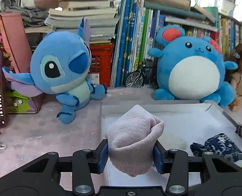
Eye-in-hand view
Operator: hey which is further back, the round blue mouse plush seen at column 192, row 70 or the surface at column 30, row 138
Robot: round blue mouse plush seen at column 192, row 70
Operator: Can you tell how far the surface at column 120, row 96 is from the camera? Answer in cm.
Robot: 44.2
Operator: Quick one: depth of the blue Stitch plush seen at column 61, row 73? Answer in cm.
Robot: 27.4
